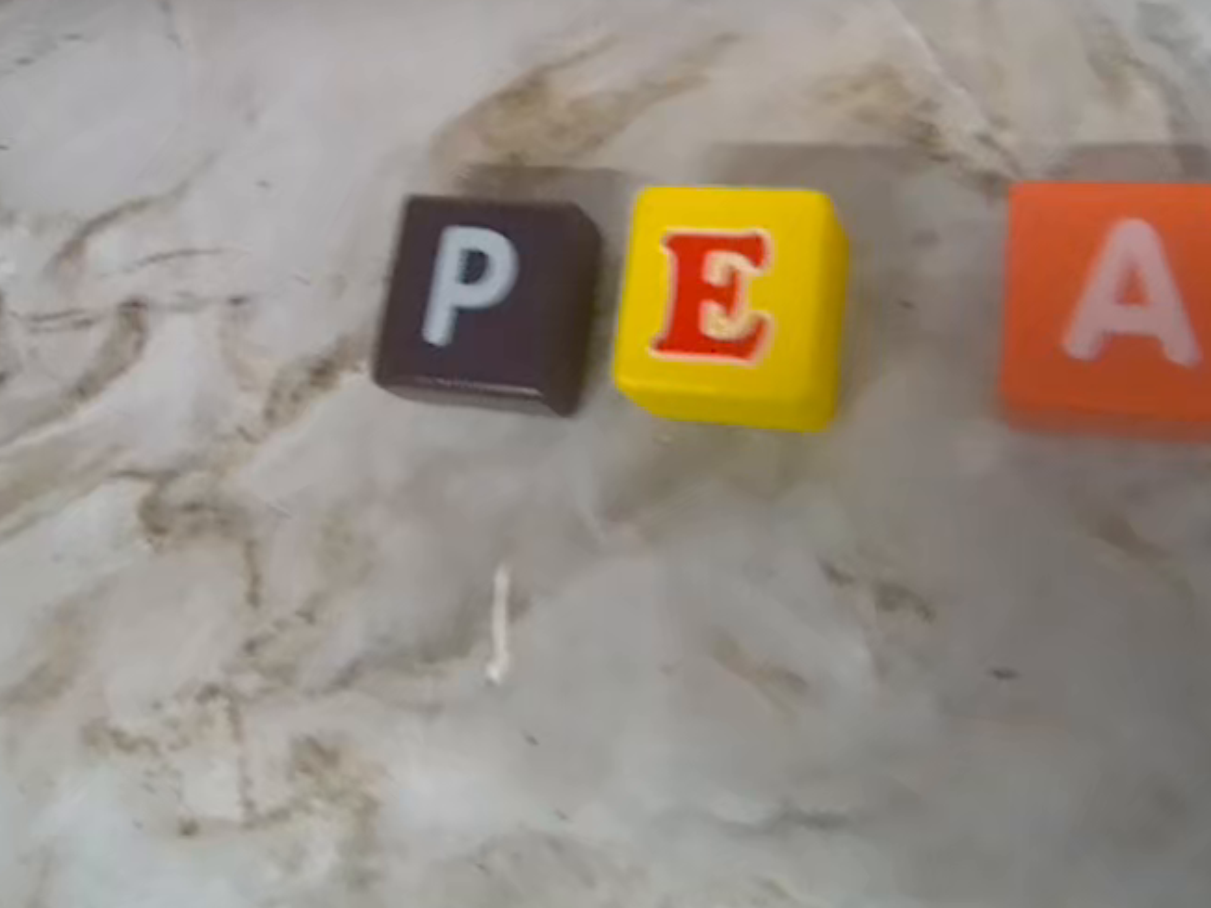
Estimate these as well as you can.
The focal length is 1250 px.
If I drag the dark block @ (496, 264) straight away from the yellow block @ (732, 311), which way does it move in the image, left or right?
left
Suppose a coordinate system puts the yellow block @ (732, 311) at a lower x than the dark block @ (496, 264). Toward which image side, right or left, does x increase?
left
